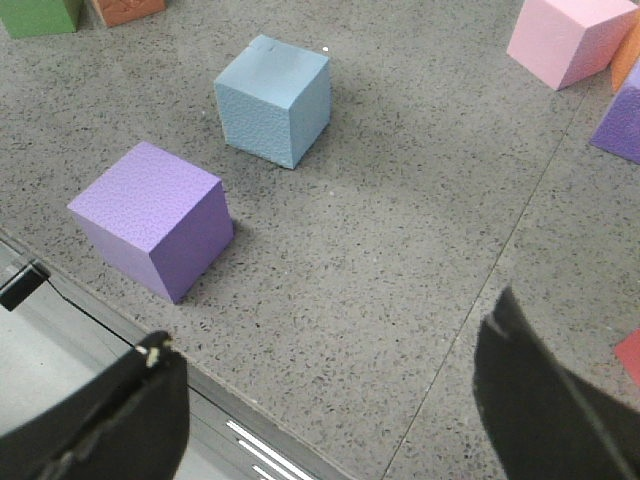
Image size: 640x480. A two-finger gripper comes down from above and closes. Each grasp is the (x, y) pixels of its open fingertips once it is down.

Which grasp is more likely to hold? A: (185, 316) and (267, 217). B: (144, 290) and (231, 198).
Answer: B

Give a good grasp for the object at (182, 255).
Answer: [[115, 276], [228, 195]]

